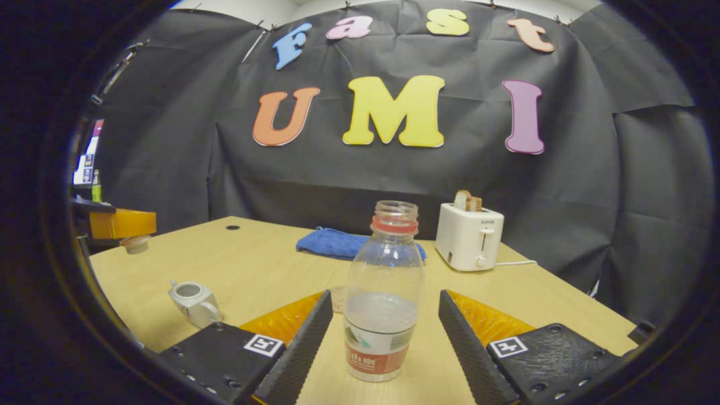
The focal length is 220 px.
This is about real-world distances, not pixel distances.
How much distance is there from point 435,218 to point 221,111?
4.201 ft

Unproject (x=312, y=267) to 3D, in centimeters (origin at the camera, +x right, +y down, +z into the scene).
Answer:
(-11.6, 17.2, 48.3)

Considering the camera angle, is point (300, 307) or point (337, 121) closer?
point (300, 307)

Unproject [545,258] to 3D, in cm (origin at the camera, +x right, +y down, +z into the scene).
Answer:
(63.5, 23.2, 52.8)

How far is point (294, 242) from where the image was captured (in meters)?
0.662

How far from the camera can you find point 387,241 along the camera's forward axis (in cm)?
13.6

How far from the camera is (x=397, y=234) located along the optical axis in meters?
0.135

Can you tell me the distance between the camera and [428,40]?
0.630 m

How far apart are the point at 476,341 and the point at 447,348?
0.217m

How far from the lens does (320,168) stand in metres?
0.791

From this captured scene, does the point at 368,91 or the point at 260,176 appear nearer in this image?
the point at 368,91

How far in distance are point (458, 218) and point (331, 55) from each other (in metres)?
0.947

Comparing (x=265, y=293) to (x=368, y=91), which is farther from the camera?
(x=368, y=91)

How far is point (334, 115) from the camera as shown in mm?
775

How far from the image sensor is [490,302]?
1.040 feet

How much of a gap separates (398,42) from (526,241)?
1033 millimetres

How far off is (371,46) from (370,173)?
650mm

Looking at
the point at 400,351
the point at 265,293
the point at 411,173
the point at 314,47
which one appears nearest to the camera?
the point at 400,351

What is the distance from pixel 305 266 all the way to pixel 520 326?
47.7 centimetres

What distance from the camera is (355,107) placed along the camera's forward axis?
740mm

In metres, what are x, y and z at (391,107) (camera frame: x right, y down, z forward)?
(0.101, -0.378, 0.693)

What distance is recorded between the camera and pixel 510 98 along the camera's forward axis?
0.522m

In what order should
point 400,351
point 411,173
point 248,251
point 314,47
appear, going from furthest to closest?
1. point 314,47
2. point 411,173
3. point 248,251
4. point 400,351
